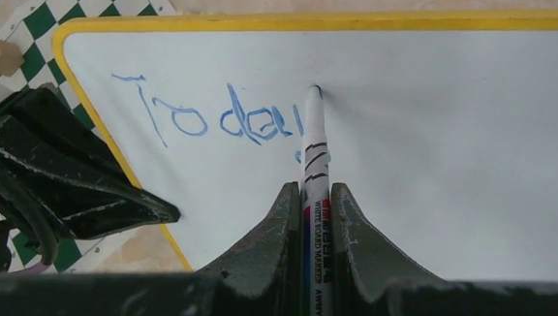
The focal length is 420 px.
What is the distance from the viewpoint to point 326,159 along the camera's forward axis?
0.469 ft

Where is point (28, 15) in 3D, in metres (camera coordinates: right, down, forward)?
(-0.312, -0.180, 0.556)

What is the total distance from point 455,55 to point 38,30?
551 millimetres

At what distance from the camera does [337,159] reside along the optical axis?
0.209 metres

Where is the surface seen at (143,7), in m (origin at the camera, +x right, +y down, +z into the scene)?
(-0.152, -0.172, 0.488)

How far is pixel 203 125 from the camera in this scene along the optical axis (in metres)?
0.231

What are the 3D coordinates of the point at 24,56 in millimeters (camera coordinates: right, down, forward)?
(-312, -126, 551)

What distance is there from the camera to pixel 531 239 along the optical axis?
19.6 centimetres

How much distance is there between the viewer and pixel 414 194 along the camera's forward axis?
0.206 meters

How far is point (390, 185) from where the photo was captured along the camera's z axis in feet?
0.682

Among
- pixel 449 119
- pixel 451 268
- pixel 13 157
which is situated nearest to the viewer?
pixel 449 119

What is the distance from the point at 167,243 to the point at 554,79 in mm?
392

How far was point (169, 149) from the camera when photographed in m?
0.257

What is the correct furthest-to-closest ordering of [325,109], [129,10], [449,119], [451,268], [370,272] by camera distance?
[129,10] > [451,268] > [325,109] > [449,119] > [370,272]

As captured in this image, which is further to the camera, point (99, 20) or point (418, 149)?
point (99, 20)

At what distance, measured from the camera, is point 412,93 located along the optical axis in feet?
0.549

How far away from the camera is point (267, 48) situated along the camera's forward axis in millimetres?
180

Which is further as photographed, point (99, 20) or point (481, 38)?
point (99, 20)

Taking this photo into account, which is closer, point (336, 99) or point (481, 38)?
point (481, 38)

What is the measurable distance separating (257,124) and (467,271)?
0.144 meters

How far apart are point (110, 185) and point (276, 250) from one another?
0.767ft

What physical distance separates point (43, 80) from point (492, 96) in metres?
0.532

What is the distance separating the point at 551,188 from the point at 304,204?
0.415 feet
